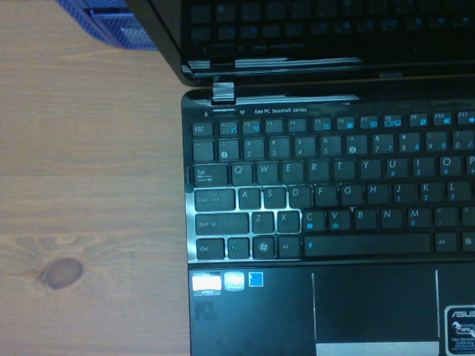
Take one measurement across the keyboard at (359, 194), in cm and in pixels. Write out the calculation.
Actual span ≈ 11.1 cm
Edge pixels: (359, 101), (360, 259)
Span in the image = √((360 − 359)² + (259 − 101)²) = 158 px
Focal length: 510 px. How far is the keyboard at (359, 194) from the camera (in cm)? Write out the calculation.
Depth = focal length × actual span ÷ span in the image = 510 × 11.1 ÷ 158 = 35.8 cm
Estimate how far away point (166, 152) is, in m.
0.381
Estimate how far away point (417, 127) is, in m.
0.357
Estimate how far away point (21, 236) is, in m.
0.381
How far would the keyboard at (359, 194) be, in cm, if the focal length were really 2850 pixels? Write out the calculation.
Depth = focal length × actual span ÷ span in the image = 2850 × 11.1 ÷ 158 = 200.2 cm
